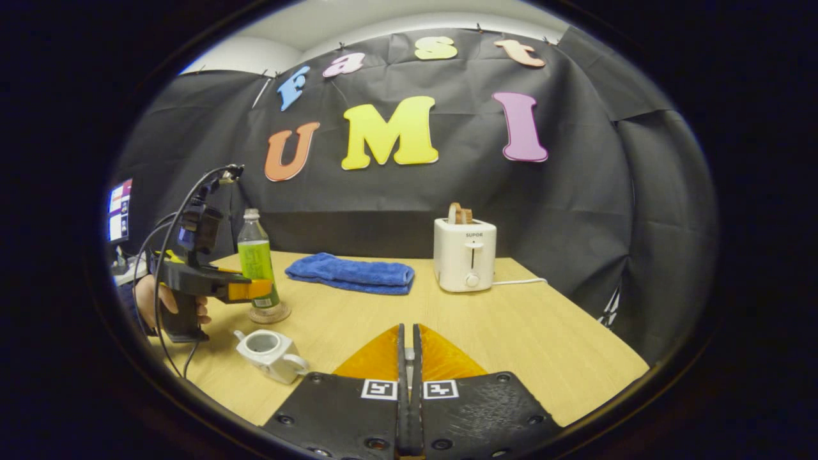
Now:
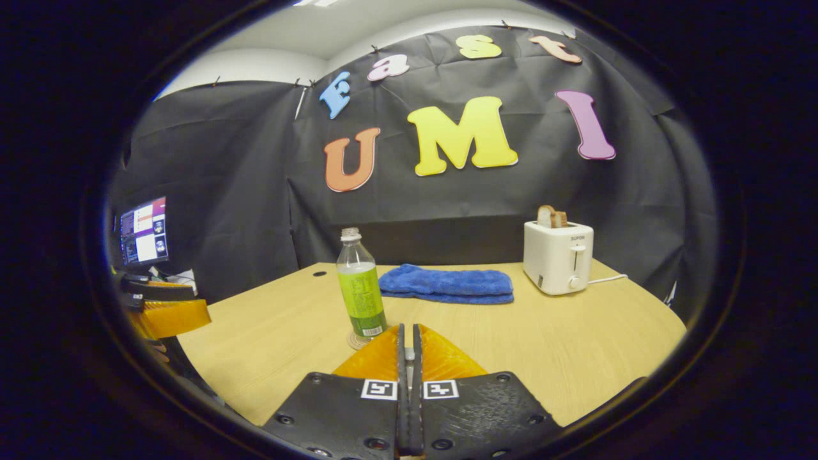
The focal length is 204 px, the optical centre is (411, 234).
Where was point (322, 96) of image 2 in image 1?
[280, 88]
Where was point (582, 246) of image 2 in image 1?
[479, 244]
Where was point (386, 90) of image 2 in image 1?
[334, 86]
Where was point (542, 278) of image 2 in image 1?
[440, 274]
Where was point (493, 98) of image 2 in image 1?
[427, 98]
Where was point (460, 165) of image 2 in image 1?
[382, 160]
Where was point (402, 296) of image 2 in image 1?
[308, 281]
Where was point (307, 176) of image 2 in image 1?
[250, 165]
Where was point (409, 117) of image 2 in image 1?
[345, 114]
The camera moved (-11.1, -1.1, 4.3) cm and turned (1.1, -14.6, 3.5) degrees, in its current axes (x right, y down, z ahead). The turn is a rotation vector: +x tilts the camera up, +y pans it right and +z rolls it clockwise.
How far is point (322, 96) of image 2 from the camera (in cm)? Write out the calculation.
In image 1: (280, 88)
Lens distortion: too large to triangulate
Depth by eye ≈ 86.7 cm
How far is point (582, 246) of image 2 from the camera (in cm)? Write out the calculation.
In image 1: (479, 244)
Lens distortion: too large to triangulate
Depth by eye ≈ 30.9 cm
